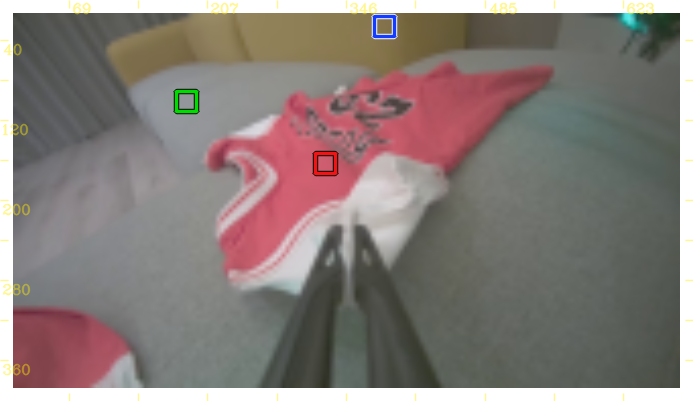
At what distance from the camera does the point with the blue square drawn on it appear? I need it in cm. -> 67.2 cm
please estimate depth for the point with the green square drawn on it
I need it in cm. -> 78.7 cm
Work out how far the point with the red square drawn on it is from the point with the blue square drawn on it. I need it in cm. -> 64.5 cm
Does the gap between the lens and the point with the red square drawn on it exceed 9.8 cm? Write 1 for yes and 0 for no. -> 1
